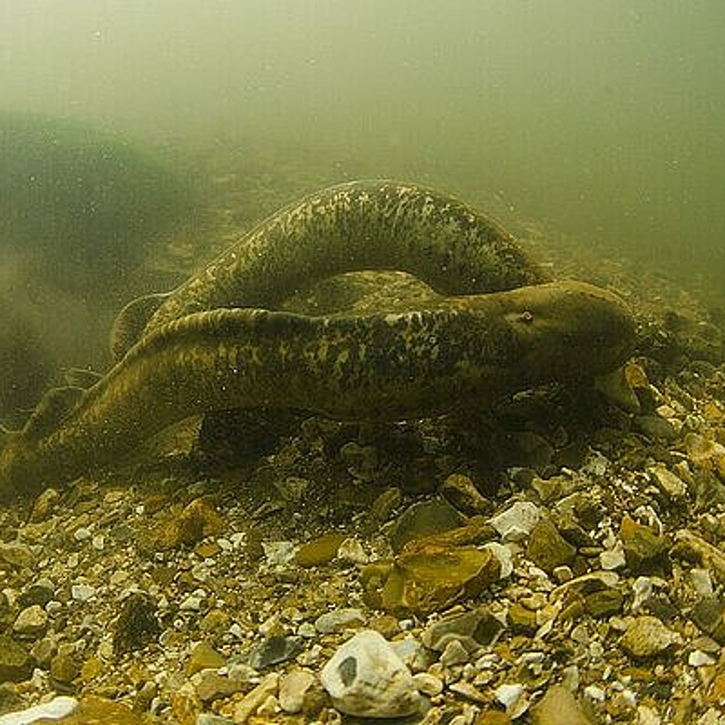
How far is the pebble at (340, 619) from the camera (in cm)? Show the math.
Edges: (314, 627), (364, 614)
Actual size ~ 15.0 cm
Apparent size = sqrt((364 - 314)**2 + (627 - 614)**2) = 52 px
Focal length ~ 770 px
Distance from the camera = focal length * actual size / apparent size = 770 * 15.0 / 52 = 222.1 cm
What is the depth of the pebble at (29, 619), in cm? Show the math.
Edges: (13, 623), (48, 623)
Actual size ~ 12.0 cm
Apparent size = 48 - 13 = 35 px
Distance from the camera = focal length * actual size / apparent size = 770 * 12.0 / 35 = 264.0 cm
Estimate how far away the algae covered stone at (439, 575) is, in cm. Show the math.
Edges: (365, 598), (498, 559)
Actual size ~ 39.5 cm
Apparent size = sqrt((498 - 365)**2 + (598 - 559)**2) = 139 px
Distance from the camera = focal length * actual size / apparent size = 770 * 39.5 / 139 = 218.8 cm
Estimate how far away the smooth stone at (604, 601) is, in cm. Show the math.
Edges: (584, 603), (624, 603)
Actual size ~ 10.6 cm
Apparent size = 624 - 584 = 40 px
Distance from the camera = focal length * actual size / apparent size = 770 * 10.6 / 40 = 204.1 cm
